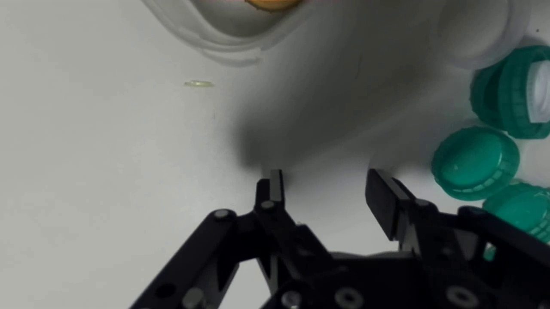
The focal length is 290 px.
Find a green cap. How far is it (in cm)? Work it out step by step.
Position in the image: (475, 163)
Edge pixels: (452, 133), (498, 191)
Span in the image = sqrt((498 - 452)^2 + (191 - 133)^2) = 74 px
Real span ≈ 4.0 cm
Distance = focal length * real span / span in the image = 290 * 4.0 / 74 = 15.7 cm
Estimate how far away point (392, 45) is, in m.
0.142
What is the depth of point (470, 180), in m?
0.157
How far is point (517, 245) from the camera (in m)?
0.098
